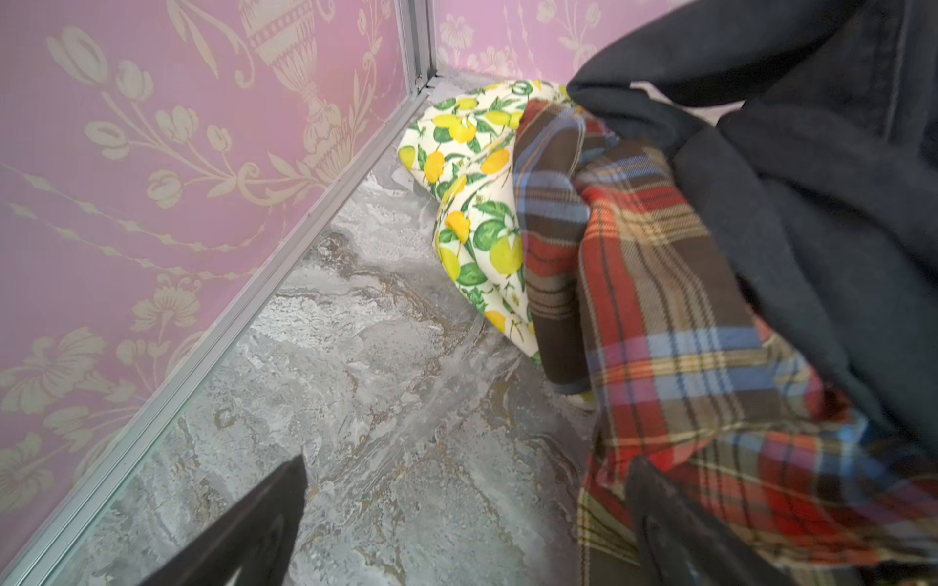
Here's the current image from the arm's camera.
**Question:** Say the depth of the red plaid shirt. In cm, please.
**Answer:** 11.7

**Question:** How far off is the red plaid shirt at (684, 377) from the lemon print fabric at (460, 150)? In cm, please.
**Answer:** 22.0

